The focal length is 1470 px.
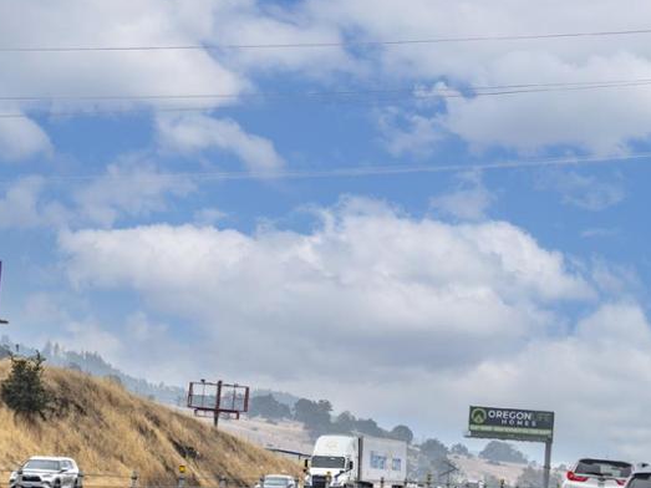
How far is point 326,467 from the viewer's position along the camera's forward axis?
7844 centimetres

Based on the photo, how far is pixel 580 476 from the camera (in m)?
40.5

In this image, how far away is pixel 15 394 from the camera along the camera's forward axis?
79084 millimetres

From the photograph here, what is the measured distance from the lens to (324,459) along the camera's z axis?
260 ft
